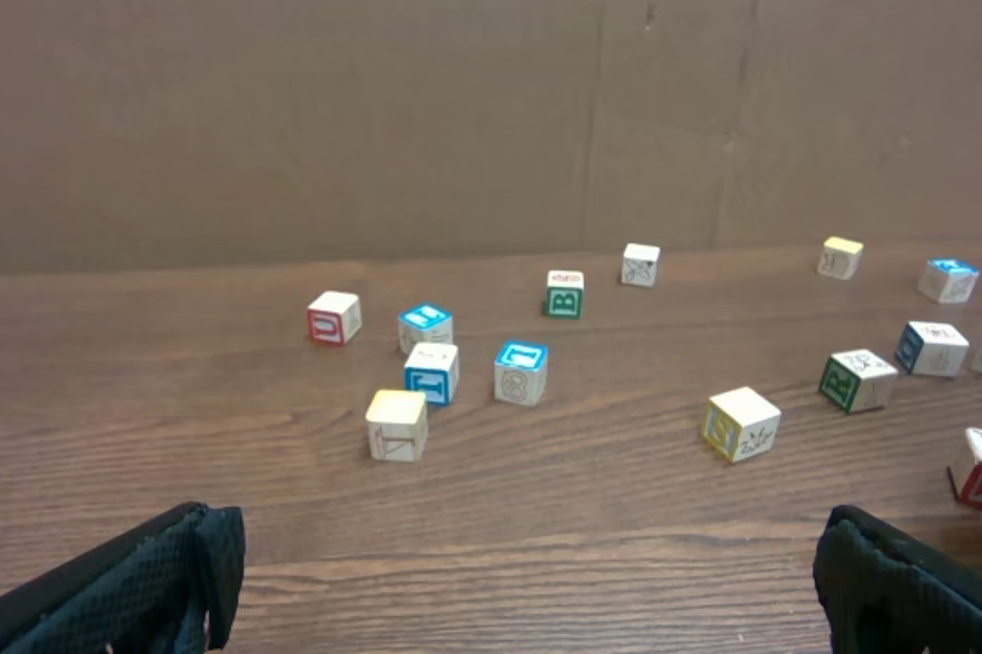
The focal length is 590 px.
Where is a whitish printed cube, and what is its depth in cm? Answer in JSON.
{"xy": [741, 426], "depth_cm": 33.8}
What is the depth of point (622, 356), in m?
0.456
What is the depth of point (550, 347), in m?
0.467
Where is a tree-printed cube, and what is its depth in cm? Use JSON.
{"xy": [857, 384], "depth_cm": 38.5}
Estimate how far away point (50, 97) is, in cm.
54.8
